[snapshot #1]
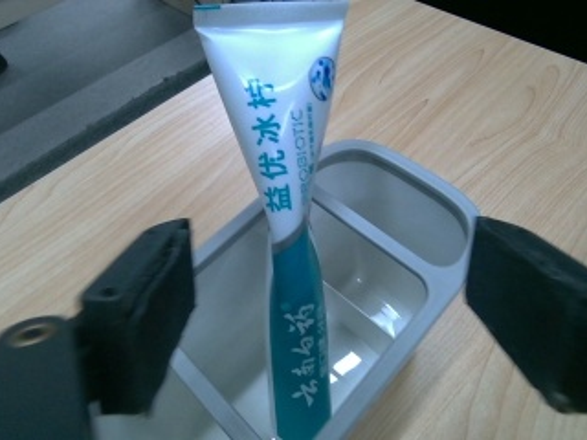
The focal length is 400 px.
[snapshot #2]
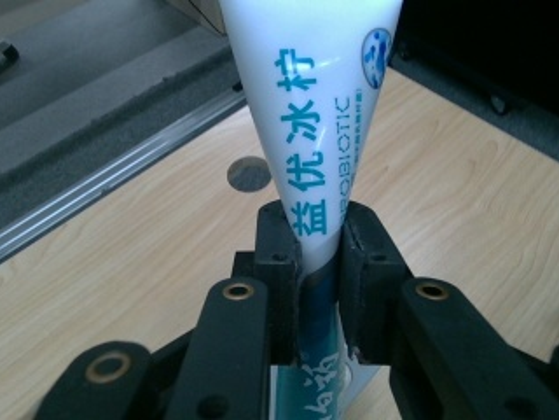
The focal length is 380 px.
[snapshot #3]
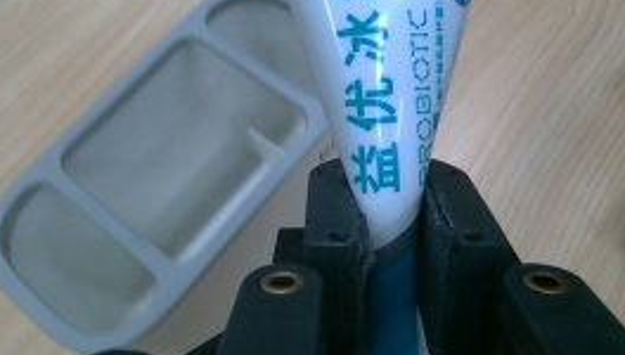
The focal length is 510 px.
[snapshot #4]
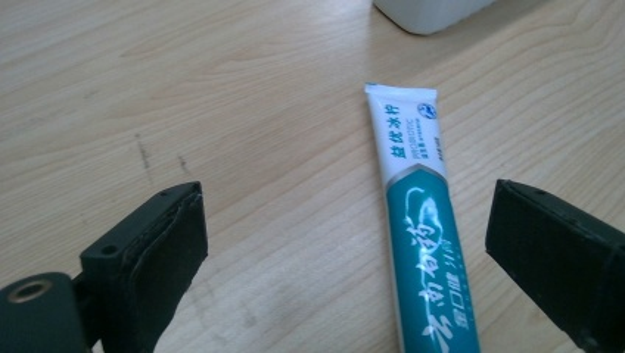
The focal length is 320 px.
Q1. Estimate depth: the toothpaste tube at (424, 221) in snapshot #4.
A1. The toothpaste tube at (424, 221) in snapshot #4 sits about 14.8 centimeters away.

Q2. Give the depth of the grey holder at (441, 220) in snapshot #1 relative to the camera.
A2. Approximately 16.3 centimeters.

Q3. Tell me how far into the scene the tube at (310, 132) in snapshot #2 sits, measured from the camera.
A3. Maybe 7.7 centimeters.

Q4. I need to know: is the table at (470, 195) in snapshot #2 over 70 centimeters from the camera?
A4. No.

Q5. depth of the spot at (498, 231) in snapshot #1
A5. I'd say 8.6 centimeters.

